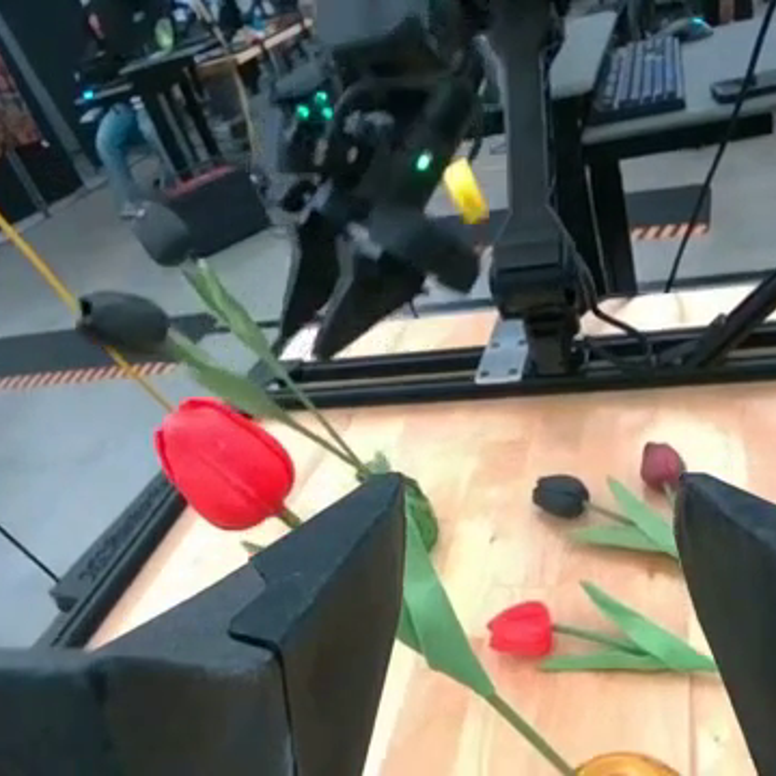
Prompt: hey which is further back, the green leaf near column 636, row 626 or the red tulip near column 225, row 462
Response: The green leaf is the more distant one.

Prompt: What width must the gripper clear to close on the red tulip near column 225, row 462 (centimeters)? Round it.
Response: Best guess: 5 cm.

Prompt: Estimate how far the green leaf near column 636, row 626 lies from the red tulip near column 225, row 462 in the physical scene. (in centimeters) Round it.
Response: Roughly 32 cm.

